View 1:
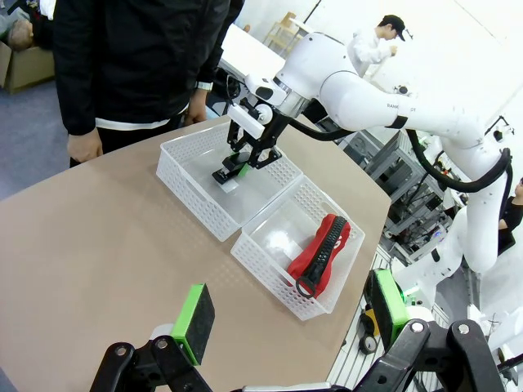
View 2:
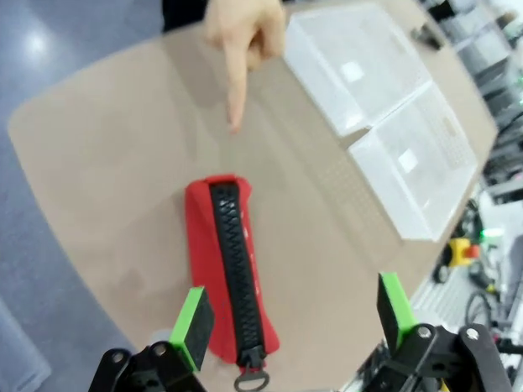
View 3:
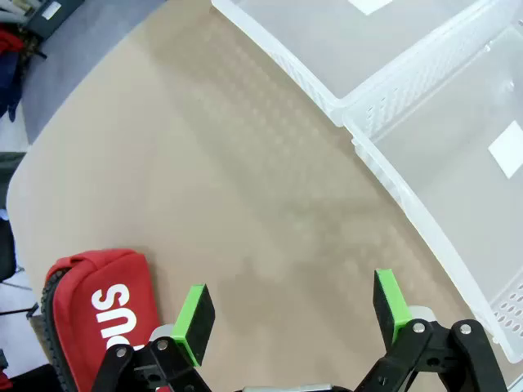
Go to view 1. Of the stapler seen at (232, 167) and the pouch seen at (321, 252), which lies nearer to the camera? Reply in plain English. The nearer one is the pouch.
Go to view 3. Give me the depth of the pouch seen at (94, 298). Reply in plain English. 216 mm or so.
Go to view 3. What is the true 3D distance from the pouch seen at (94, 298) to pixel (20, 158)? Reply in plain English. The distance is about 1528 mm.
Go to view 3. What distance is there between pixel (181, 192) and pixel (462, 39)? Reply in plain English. Close to 289 mm.
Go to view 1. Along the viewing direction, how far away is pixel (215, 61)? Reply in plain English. That's 804 mm.
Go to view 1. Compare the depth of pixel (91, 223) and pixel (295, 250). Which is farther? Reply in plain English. Looks like pixel (295, 250).
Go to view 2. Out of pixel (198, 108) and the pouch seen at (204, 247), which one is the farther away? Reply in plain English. It would be pixel (198, 108).
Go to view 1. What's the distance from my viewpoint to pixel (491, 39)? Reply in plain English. I'd estimate 2295 mm.
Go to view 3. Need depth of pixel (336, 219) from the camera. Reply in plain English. The depth is 240 mm.
